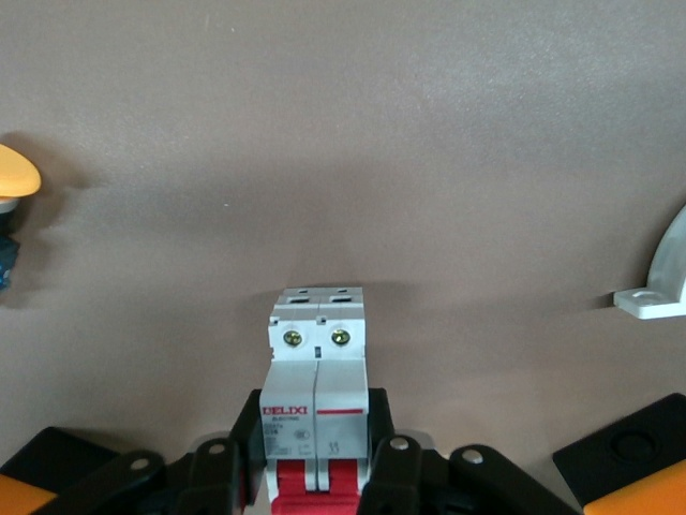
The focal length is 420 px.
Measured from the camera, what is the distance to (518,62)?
165 millimetres

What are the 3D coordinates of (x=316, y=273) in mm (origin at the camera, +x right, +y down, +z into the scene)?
(-13, 6, 191)

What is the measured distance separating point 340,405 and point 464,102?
0.13m

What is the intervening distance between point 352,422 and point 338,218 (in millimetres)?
86

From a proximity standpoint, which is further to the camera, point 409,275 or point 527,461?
point 527,461

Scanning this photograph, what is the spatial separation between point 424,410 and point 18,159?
8.45 inches

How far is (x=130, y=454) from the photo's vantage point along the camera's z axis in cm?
10.8

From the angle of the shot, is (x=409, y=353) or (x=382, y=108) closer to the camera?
(x=382, y=108)

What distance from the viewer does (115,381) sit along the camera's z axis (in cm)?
21.0

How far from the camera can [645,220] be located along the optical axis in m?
0.18

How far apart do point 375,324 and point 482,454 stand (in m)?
0.10

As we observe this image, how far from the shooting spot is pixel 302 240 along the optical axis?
0.19m

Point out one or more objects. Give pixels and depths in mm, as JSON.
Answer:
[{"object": "breaker", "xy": [317, 378], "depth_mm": 145}]

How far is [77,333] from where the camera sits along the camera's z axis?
0.20m

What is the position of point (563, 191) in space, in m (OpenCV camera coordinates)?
(0.094, -0.029, 0.178)

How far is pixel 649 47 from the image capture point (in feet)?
0.53

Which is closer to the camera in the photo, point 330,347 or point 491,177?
point 330,347

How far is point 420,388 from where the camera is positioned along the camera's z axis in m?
0.21
